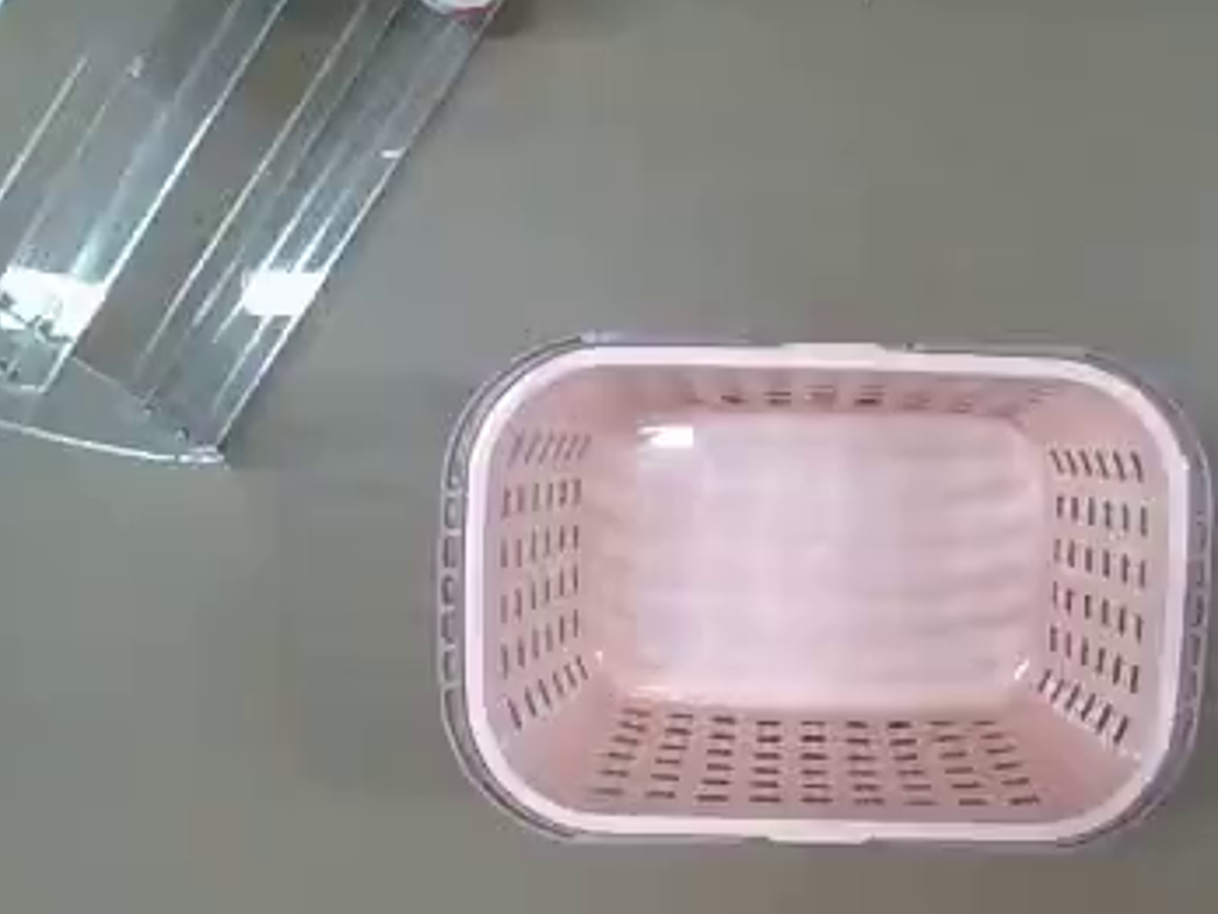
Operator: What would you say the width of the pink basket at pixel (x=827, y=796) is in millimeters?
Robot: 198 mm
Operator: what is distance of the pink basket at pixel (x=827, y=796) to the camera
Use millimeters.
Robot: 580 mm
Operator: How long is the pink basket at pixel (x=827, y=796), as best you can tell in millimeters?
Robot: 301 mm
